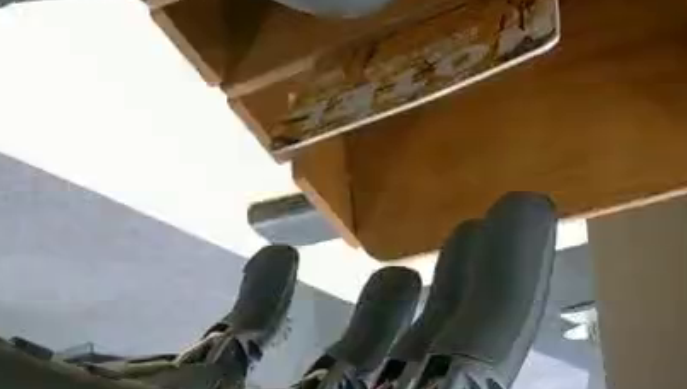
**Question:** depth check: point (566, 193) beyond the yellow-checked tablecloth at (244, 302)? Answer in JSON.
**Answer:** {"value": null}

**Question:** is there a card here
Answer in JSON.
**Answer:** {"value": true}

